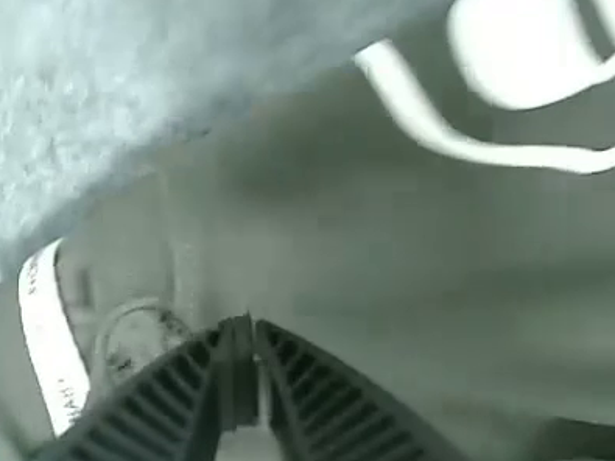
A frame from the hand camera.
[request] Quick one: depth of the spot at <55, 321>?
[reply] 0.155 m.
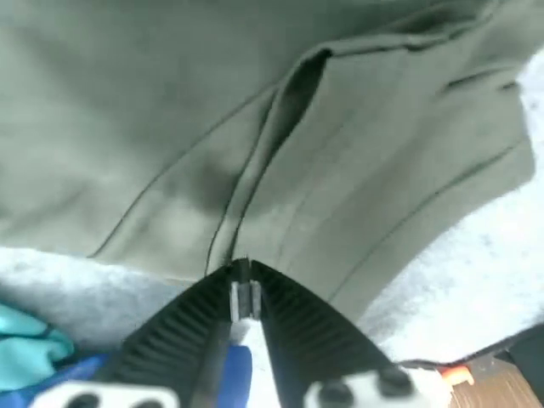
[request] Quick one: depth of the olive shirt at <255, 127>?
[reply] 0.122 m.
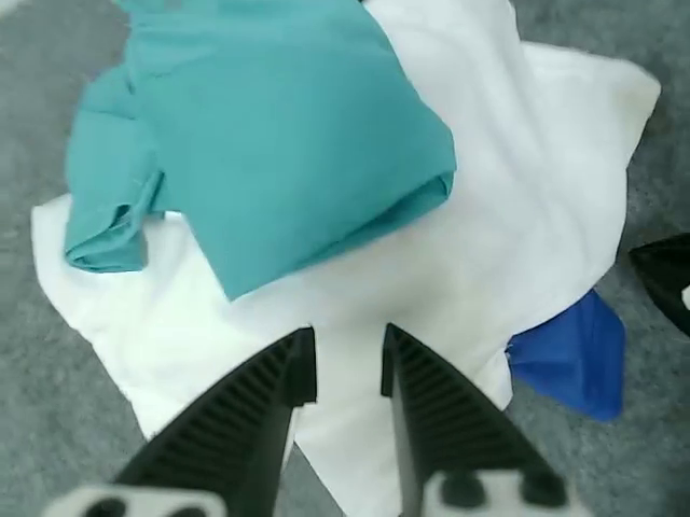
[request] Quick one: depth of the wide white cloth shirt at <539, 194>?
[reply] 0.236 m.
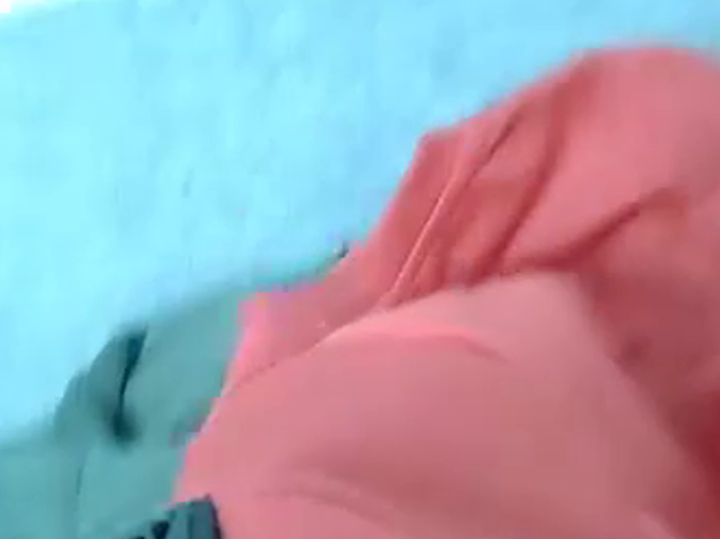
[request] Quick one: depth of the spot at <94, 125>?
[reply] 0.458 m.
